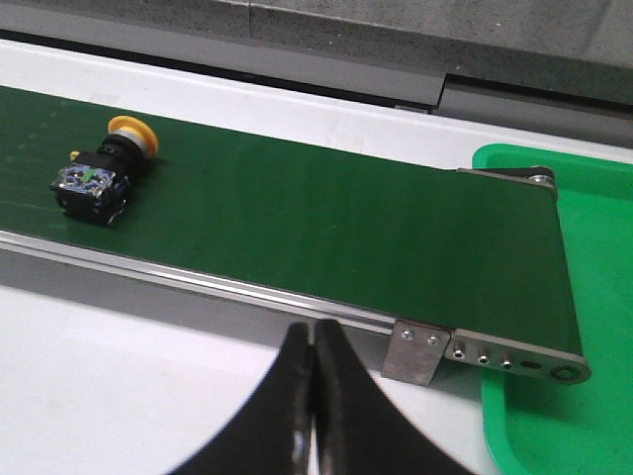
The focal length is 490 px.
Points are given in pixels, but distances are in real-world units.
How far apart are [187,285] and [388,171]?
0.582 ft

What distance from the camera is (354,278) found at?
0.312 metres

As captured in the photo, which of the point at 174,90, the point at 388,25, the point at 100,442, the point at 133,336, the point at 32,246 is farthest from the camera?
the point at 174,90

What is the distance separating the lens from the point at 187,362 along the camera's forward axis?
0.339 metres

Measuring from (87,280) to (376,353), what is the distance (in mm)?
228

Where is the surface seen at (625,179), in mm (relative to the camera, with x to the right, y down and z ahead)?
(297, -44, 467)

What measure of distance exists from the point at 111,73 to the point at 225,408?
43.0 cm

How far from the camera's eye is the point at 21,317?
0.355m

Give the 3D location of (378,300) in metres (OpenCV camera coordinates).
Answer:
(0.040, 0.046, 0.301)

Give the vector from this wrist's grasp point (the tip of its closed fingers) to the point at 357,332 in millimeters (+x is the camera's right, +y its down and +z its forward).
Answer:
(30, 47, 244)

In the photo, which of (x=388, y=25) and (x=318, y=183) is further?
(x=388, y=25)

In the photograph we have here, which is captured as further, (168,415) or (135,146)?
(135,146)

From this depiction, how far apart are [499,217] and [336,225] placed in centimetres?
12.1

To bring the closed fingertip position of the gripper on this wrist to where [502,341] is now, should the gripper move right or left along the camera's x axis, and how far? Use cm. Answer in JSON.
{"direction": "right", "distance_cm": 10.7}

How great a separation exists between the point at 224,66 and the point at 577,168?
0.400 metres

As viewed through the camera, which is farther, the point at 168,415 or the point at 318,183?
the point at 318,183

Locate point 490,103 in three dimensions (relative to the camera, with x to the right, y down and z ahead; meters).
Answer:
(0.198, -0.137, 0.549)

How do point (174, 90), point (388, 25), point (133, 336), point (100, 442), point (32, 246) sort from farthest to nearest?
point (174, 90) → point (388, 25) → point (133, 336) → point (32, 246) → point (100, 442)

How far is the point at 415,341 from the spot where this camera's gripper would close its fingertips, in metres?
0.198

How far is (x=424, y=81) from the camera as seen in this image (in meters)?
0.545

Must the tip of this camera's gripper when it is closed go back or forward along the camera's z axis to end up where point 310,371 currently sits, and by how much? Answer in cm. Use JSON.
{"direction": "back", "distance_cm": 2.7}

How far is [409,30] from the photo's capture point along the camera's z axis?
49.9 cm

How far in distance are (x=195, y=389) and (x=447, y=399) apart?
0.170 metres

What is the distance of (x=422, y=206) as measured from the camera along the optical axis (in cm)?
36.1

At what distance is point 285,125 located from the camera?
53.3cm

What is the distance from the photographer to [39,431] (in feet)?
0.992

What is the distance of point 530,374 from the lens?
293mm
